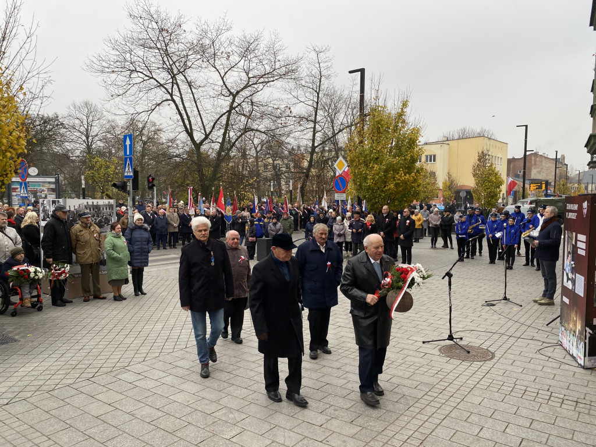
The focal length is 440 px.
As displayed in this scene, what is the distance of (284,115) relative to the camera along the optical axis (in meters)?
25.6

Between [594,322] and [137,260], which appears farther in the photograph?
[137,260]

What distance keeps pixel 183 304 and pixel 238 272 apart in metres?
1.52

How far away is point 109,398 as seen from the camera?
509cm

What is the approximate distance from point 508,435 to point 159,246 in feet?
61.1

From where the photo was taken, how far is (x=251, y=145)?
118 ft

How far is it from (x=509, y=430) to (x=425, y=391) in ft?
3.54

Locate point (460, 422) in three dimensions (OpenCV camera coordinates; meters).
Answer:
(1.65, 2.03, 4.50)

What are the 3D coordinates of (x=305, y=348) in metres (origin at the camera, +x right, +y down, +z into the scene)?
(0.12, 1.93, 6.81)

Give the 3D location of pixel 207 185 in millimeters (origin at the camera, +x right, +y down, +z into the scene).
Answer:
(-5514, -2323, 26984)

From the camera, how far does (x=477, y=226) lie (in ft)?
55.6

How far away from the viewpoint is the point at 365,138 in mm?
18094

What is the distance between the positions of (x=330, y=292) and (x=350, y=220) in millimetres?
10844

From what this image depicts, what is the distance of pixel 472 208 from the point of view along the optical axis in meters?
17.1

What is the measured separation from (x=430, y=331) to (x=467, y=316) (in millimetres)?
1447

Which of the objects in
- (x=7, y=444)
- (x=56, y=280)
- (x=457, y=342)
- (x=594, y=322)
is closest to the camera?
(x=7, y=444)

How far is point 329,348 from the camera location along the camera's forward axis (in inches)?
264

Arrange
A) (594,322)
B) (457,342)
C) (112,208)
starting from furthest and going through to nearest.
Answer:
1. (112,208)
2. (457,342)
3. (594,322)

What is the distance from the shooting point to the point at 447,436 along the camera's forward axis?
4.24 m

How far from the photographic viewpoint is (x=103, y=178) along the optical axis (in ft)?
134

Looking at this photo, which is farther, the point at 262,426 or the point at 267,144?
the point at 267,144

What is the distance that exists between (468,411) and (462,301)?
5.59 m

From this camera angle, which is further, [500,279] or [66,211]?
[500,279]
